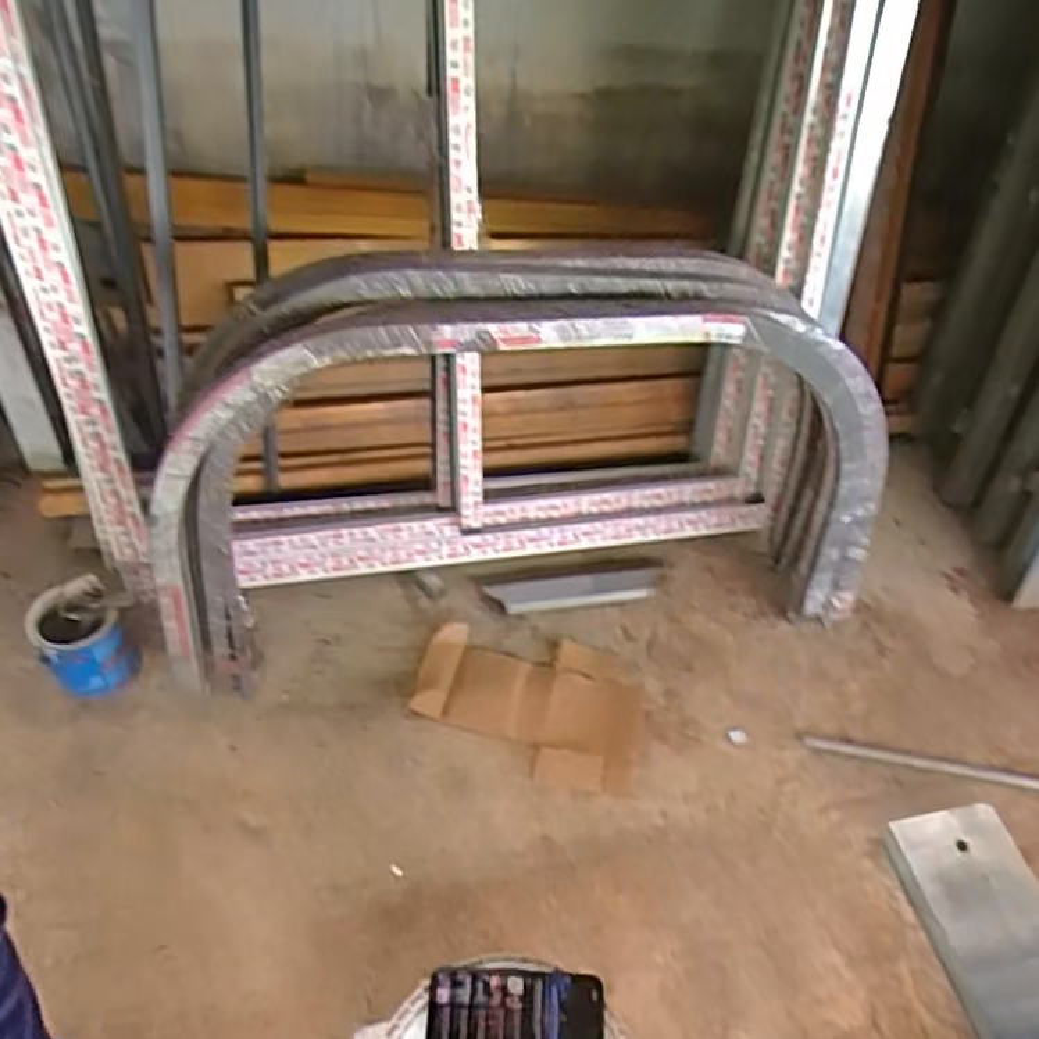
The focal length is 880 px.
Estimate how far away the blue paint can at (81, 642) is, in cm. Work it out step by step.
Opposite edges: (53, 586), (107, 694)
Actual span: about 22.9 cm
Span in pixels = sqrt((107 - 53)^2 + (694 - 586)^2) = 121 px
Distance = focal length * actual span / span in pixels = 880 * 22.9 / 121 = 166.5 cm
